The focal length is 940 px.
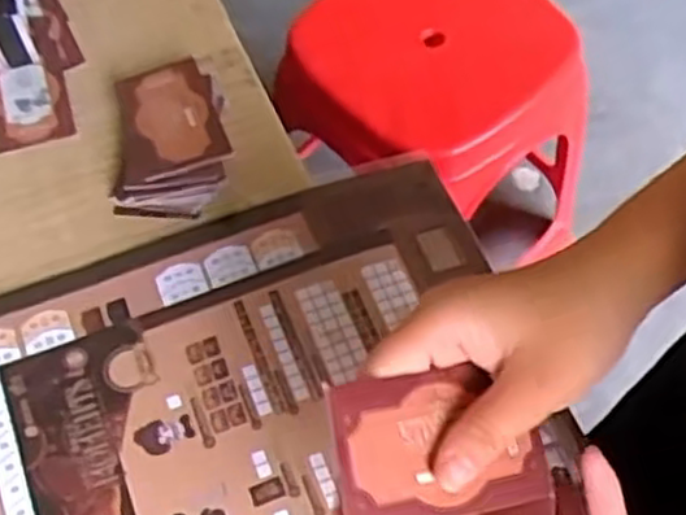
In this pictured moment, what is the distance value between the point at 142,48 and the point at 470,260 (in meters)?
0.281

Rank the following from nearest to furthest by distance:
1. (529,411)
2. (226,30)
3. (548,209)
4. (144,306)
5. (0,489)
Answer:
(529,411)
(0,489)
(144,306)
(226,30)
(548,209)

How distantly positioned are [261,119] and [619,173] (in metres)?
1.143

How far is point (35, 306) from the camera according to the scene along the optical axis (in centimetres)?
55.6

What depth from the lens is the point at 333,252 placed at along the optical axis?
56.9 cm

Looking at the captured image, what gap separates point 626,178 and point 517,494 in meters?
1.380

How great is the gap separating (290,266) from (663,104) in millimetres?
1312

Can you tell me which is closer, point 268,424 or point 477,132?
point 268,424

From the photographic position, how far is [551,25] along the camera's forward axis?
104.6 cm

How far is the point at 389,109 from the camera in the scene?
40.29 inches

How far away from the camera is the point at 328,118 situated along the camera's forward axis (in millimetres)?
1052

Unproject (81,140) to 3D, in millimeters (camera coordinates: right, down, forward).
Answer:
(-172, -77, 623)

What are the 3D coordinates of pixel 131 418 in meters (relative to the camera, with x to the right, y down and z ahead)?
(-0.117, 0.090, 0.519)

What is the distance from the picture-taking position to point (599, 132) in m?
1.654

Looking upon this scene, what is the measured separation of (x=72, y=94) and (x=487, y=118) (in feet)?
1.641

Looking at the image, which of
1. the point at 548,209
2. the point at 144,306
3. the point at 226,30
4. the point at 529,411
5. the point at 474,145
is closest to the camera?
the point at 529,411

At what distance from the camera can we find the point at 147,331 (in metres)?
0.543

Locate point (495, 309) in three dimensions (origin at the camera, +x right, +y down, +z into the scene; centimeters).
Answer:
(5.6, 1.9, 33.9)

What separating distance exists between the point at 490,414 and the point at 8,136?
42.3cm

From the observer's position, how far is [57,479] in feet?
1.642

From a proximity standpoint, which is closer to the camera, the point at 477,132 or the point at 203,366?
the point at 203,366

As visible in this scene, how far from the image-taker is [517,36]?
1.050 m

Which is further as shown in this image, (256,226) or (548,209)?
(548,209)
